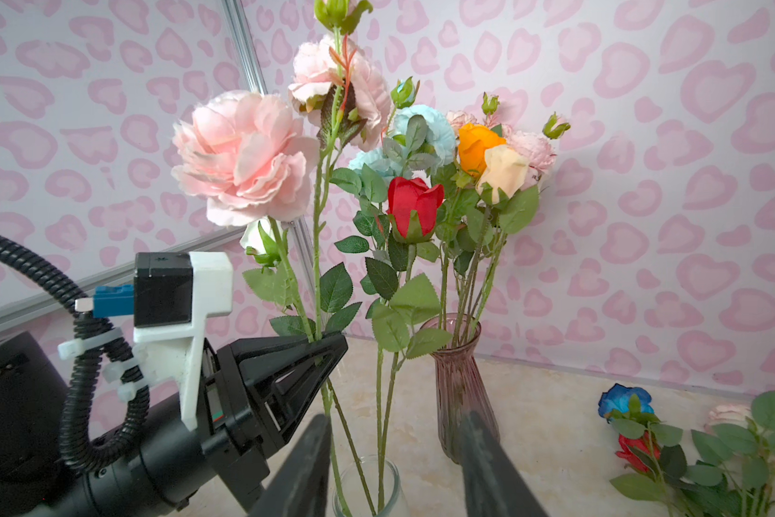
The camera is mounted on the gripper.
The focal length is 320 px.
Prompt: Is the pointing axis of your fingers within 5.1 cm of the big pink peony near [312, 63]?
Response: no

Prompt: How far across, left or right, is the red bloom near [419, 198] from the jaws in cm? Just the number. Count right as positive.
Response: +2.8

Prompt: How far does the hand need to go straight ahead to be even with the red bloom near [419, 198] in cm? Just the number.
Response: 22.3

Prompt: How far forward must the end effector still travel before its fingertips draw even with the big pink peony near [312, 63] in cm? Just the number.
Response: 16.8

